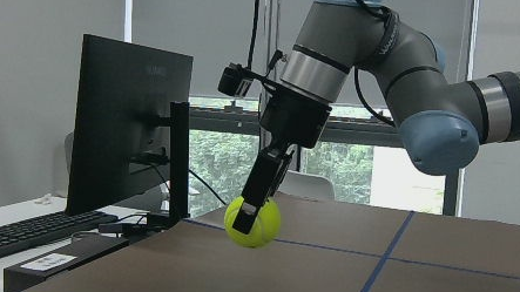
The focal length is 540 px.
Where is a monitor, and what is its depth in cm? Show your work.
Location: (130, 85)
Endpoints: (126, 198), (132, 44)
Apparent size = √((132 − 126)² + (198 − 44)²) = 154 px
Real size ≈ 31.3 cm
Depth = focal length × real size ÷ apparent size = 540 × 31.3 ÷ 154 = 109.8 cm
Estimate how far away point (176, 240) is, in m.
0.944
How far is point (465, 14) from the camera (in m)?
2.383
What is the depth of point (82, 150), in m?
0.939
